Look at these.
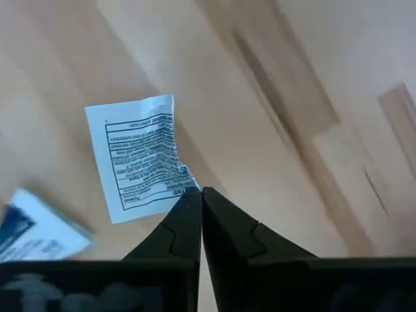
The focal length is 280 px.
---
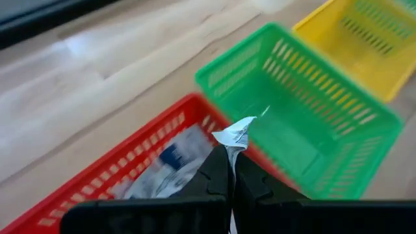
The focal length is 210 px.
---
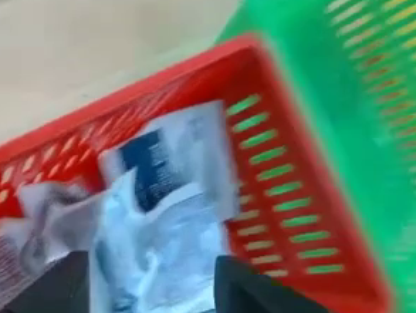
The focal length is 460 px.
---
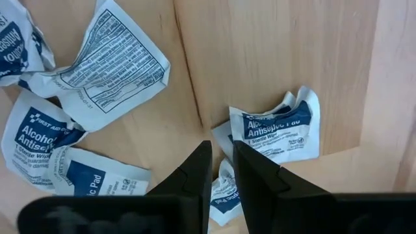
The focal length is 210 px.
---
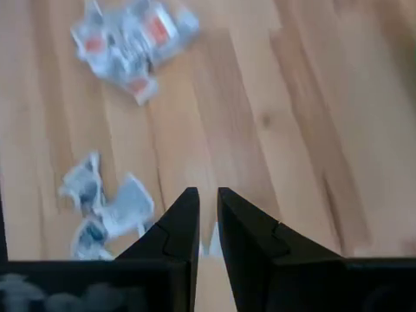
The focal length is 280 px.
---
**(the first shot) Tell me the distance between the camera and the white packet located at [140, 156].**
11.3 cm

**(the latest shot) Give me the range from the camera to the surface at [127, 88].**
25.6 cm

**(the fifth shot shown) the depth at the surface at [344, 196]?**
22.2 cm

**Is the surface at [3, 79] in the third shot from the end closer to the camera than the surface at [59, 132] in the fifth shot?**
Yes

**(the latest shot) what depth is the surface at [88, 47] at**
27.2 cm

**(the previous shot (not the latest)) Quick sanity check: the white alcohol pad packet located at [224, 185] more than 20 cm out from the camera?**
No

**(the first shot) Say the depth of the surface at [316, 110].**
12.6 cm

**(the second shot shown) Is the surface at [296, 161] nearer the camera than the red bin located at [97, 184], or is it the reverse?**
The red bin located at [97, 184]

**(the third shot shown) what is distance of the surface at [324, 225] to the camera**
17.9 cm

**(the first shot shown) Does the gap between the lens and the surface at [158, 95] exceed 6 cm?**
Yes

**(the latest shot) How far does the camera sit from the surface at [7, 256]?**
27.6 cm

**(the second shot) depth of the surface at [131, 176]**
16.9 cm

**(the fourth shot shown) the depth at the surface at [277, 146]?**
12.0 cm

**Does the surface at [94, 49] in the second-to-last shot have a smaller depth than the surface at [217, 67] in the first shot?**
Yes

